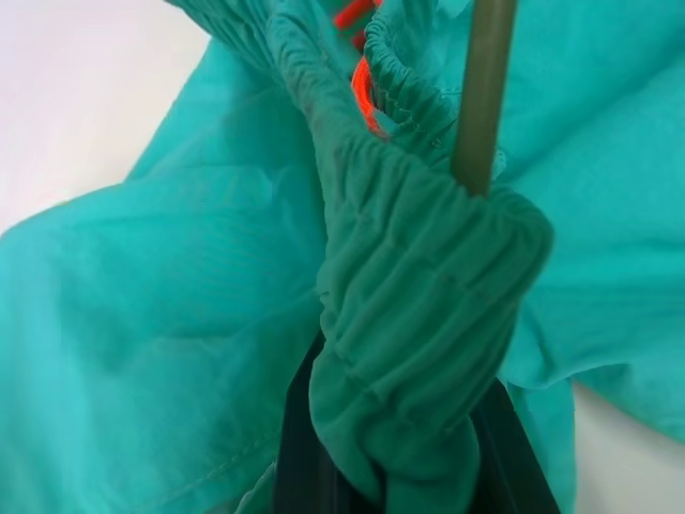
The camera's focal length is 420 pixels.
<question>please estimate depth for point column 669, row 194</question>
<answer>12.1 cm</answer>
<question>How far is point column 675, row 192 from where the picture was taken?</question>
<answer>12.0 cm</answer>
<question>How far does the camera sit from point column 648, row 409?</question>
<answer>12.7 cm</answer>
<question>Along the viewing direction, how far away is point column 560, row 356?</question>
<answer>12.2 cm</answer>
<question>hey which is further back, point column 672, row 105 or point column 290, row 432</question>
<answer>point column 672, row 105</answer>
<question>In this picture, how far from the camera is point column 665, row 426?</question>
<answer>13.2 cm</answer>
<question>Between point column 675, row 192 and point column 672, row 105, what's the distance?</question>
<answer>2.5 cm</answer>
